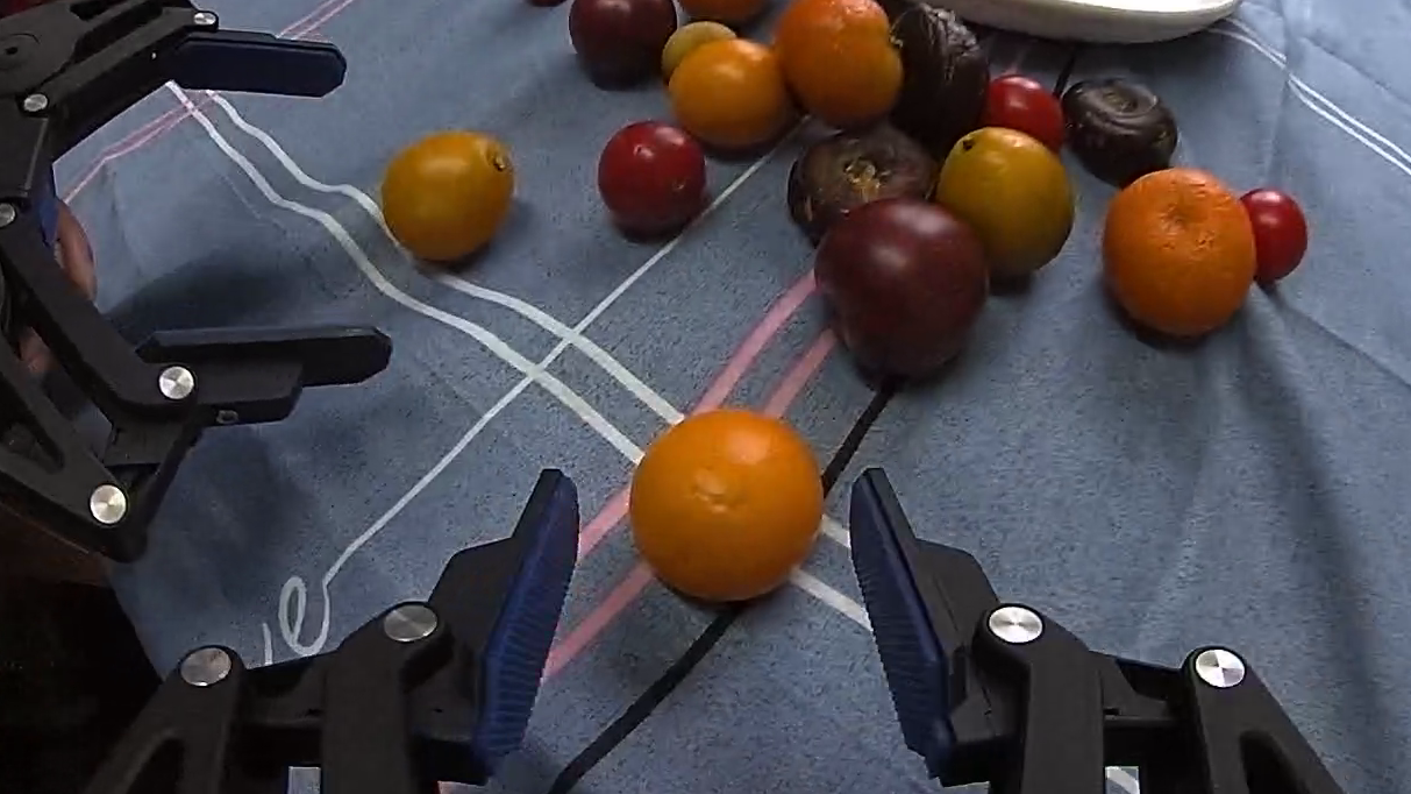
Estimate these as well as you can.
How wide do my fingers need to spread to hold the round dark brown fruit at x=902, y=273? 3.8 cm
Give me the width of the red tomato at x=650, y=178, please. 2.9 cm
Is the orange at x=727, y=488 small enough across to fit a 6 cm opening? yes
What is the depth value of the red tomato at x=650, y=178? 18.7 cm
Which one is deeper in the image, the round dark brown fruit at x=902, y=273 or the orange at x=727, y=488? the round dark brown fruit
